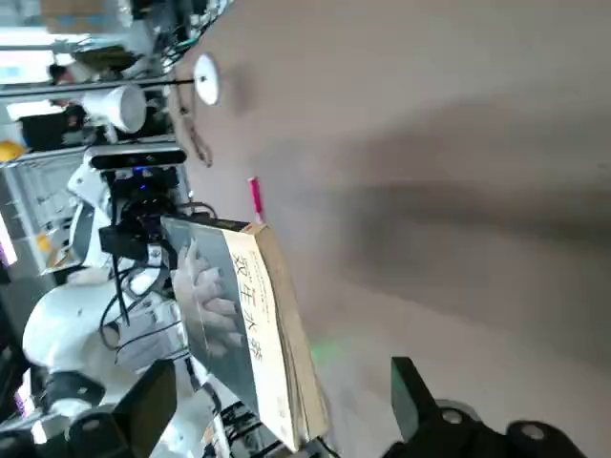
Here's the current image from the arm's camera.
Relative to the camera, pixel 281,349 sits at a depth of 10.1 inches.
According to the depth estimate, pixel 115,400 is 32.6 inches from the camera.
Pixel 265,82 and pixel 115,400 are 31.0 inches apart.
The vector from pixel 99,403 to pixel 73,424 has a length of 33.2 inches.
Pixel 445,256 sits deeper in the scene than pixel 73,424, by 16.1 inches.
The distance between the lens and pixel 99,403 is 30.8 inches.
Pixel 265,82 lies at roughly 31.7 inches from the camera.
